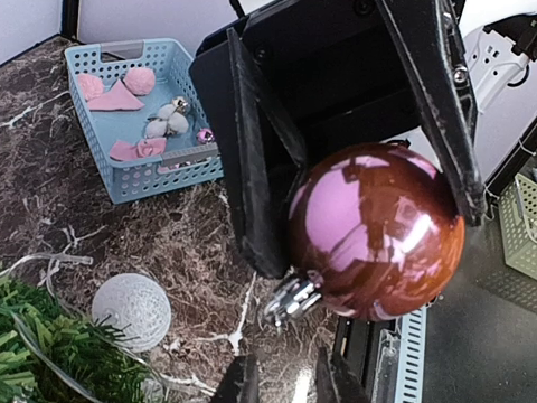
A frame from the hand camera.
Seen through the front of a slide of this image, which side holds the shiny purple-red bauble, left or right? right
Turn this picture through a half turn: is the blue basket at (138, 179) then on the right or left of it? right
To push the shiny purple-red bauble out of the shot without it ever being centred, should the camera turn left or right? left
